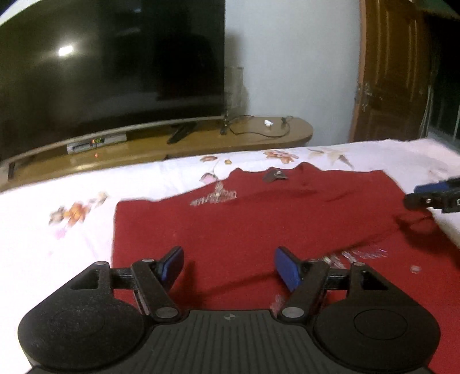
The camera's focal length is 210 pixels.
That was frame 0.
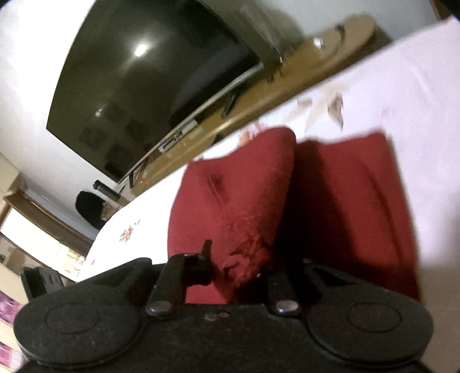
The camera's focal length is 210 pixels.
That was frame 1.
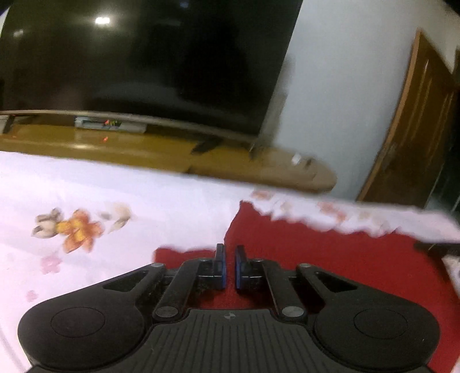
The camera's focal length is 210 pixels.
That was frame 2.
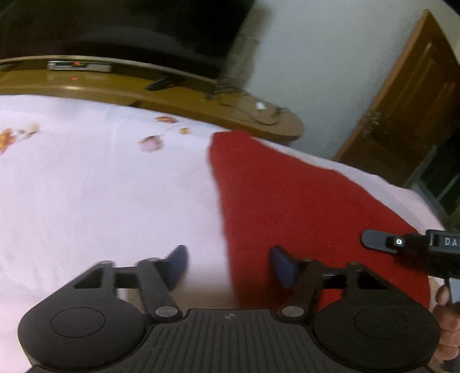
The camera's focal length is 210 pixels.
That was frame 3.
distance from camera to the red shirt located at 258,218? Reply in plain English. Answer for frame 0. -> The distance from the camera to the red shirt located at 258,218 comes out to 25.2 cm.
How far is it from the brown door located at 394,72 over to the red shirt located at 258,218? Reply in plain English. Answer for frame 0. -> The straight-line distance between the brown door located at 394,72 and the red shirt located at 258,218 is 172.5 cm.
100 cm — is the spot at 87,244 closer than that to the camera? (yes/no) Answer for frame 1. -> No
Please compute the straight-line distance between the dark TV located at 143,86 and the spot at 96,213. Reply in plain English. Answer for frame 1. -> A string stretched from the dark TV located at 143,86 to the spot at 96,213 would measure 179.2 cm.
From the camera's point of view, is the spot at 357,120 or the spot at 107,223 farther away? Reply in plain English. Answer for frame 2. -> Of the pair the spot at 107,223 and the spot at 357,120, the one farther out is the spot at 357,120.
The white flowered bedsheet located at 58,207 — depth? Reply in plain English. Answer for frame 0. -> The z-distance from the camera to the white flowered bedsheet located at 58,207 is 25.4 cm.
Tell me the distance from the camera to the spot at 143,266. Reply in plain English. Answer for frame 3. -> The z-distance from the camera to the spot at 143,266 is 9.0 cm.
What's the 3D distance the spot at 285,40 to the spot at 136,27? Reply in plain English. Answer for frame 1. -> The spot at 285,40 and the spot at 136,27 sit about 63.1 cm from each other.
